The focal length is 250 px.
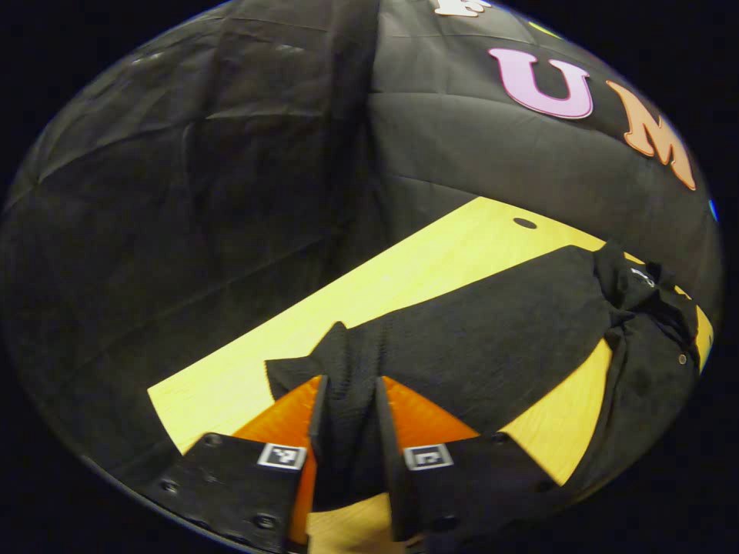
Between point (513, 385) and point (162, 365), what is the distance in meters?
0.60

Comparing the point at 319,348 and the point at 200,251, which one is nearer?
the point at 319,348

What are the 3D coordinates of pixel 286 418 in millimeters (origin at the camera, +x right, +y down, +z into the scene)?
(-33, 67, 81)

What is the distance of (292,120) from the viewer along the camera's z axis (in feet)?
1.31

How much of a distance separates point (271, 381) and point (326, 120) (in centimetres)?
61.8

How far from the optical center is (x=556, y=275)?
0.25m

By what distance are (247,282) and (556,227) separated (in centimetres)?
71.5

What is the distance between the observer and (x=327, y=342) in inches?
6.48

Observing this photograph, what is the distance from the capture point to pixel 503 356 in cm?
15.4

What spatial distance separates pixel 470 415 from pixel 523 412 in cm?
4.3

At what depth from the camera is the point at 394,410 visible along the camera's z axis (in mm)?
92

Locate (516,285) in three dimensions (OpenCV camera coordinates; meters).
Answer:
(0.162, 0.010, 0.233)

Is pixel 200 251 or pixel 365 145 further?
pixel 365 145

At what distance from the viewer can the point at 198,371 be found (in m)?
0.13

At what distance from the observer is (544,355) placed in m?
0.15

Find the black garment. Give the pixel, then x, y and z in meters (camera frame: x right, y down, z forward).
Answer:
[495, 338], at (0.100, 0.055, 0.169)

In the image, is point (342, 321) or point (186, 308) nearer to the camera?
point (342, 321)

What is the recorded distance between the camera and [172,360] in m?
0.37
